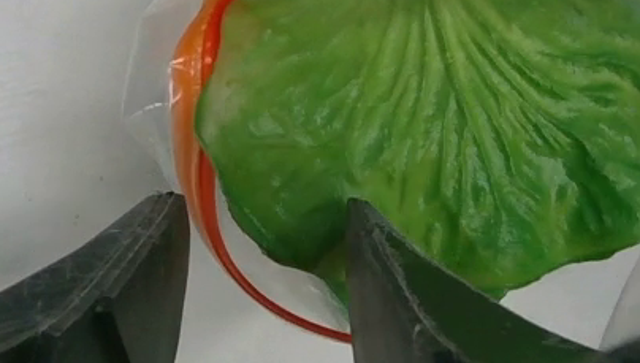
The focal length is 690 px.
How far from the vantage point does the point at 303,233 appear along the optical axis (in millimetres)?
151

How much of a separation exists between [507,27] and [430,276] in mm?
81

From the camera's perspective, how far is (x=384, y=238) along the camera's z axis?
0.375 ft

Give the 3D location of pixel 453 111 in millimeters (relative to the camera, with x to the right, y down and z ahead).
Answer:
(30, -16, 155)

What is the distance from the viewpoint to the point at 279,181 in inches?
5.88

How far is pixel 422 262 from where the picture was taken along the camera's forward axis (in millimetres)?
104

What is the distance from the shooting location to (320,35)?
152 mm

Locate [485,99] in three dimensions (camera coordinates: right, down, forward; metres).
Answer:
(0.037, -0.019, 0.156)

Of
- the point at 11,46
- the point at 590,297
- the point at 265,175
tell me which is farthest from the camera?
the point at 590,297

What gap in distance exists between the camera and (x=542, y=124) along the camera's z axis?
0.520ft

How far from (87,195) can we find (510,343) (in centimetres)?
22.5

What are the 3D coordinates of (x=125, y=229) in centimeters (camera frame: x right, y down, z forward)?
(-3.4, 0.8, 11.8)

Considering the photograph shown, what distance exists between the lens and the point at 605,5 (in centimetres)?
16.3

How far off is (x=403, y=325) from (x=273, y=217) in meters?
0.072

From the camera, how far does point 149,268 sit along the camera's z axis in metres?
0.108

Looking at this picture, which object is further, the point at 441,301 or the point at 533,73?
the point at 533,73

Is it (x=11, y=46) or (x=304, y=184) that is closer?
(x=304, y=184)

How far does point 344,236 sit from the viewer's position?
13.7 cm

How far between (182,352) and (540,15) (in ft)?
0.665

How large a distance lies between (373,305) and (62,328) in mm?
40

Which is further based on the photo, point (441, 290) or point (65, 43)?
point (65, 43)

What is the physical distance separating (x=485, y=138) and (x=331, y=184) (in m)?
0.036

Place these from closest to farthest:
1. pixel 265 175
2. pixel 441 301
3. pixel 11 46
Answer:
pixel 441 301
pixel 265 175
pixel 11 46
